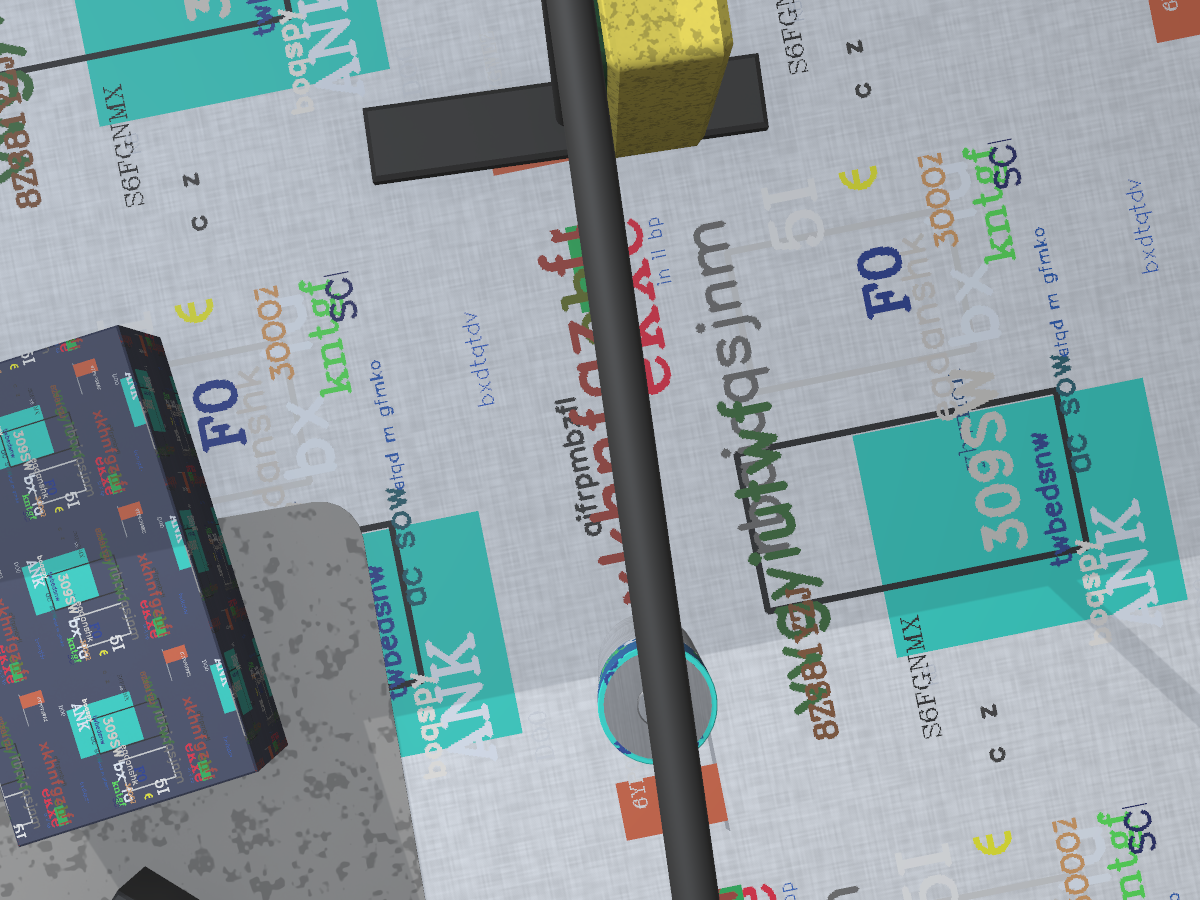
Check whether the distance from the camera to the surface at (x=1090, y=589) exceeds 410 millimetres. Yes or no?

yes

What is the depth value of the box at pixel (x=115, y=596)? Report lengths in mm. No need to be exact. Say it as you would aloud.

six hundred seventy-nine millimetres

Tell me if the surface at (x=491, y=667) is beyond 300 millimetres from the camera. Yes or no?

yes

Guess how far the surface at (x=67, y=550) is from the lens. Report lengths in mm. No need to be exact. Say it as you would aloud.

six hundred seventy-nine millimetres

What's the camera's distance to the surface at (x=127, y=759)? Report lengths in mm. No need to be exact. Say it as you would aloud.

six hundred seventy-eight millimetres

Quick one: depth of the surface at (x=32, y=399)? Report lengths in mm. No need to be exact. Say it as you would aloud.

six hundred seventy-nine millimetres

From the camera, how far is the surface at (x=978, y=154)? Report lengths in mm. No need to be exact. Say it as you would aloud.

seven hundred forty-nine millimetres

